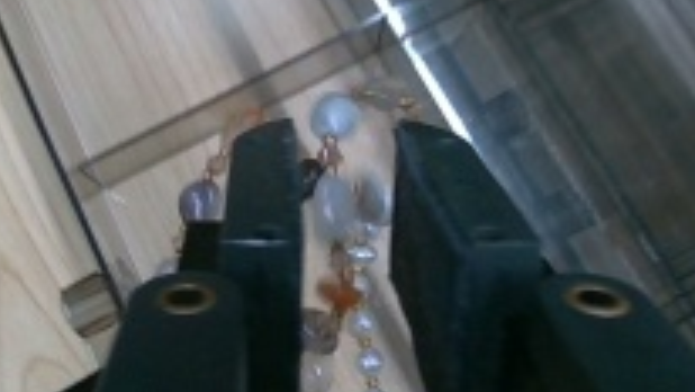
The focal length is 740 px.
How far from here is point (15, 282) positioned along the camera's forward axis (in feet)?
0.662

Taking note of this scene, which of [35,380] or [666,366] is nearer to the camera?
[666,366]

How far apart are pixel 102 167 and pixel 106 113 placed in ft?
0.056

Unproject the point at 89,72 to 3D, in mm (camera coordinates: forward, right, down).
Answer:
(218, -80, -38)

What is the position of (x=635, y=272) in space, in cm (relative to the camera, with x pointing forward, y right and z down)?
(22.0, 8.2, 2.1)

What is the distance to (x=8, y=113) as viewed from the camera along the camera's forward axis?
0.697 feet

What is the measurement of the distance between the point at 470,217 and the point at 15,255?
0.164m

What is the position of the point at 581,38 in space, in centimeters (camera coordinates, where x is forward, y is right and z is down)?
(23.6, 7.4, -5.0)

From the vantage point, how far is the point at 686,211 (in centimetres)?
22.6

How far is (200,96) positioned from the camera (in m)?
0.220

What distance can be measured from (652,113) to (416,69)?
73mm

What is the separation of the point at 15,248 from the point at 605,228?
171 mm

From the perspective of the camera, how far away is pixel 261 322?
0.078 metres

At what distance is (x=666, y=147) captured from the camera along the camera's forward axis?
0.230 meters

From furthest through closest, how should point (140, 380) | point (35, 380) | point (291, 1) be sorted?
point (291, 1)
point (35, 380)
point (140, 380)

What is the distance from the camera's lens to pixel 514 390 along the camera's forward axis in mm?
79

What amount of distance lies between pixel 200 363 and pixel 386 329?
151 millimetres

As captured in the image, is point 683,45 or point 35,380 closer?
point 35,380

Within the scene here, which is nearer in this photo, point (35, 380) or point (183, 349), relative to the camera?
point (183, 349)

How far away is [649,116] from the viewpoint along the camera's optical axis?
0.232 m

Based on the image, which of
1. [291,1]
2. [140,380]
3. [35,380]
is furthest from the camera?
[291,1]

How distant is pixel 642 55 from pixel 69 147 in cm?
18.0

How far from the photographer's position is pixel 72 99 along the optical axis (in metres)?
0.215
